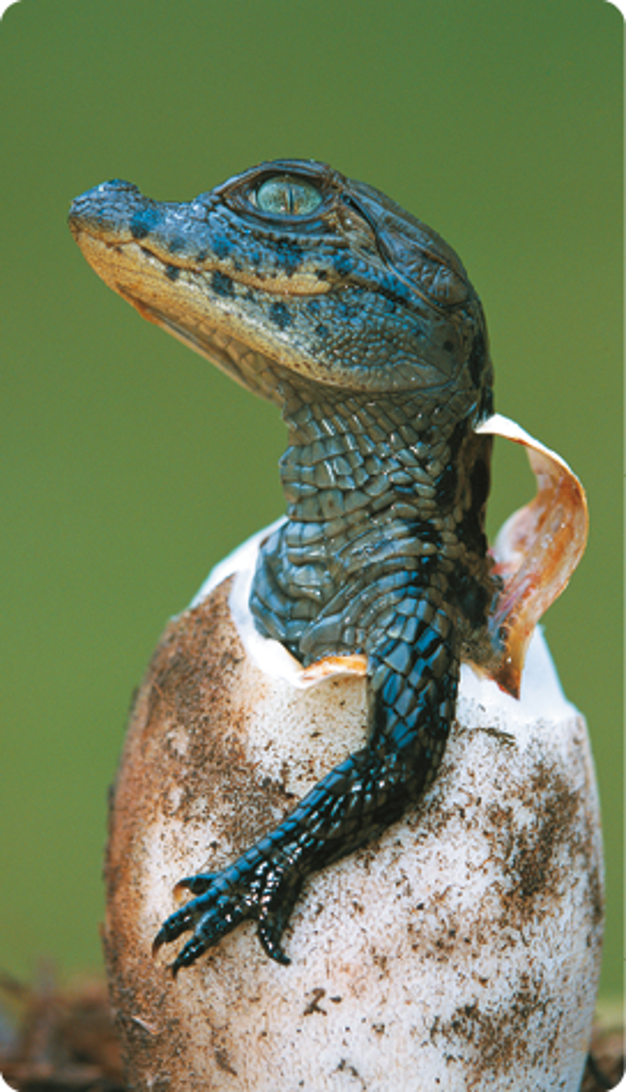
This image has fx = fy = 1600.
- From the camera, how far is the broken shell piece near (535, 551)?
- approximately 14.3 cm
- Jaw opening for the broken shell piece near (535, 551)?
- approximately 0.8 cm
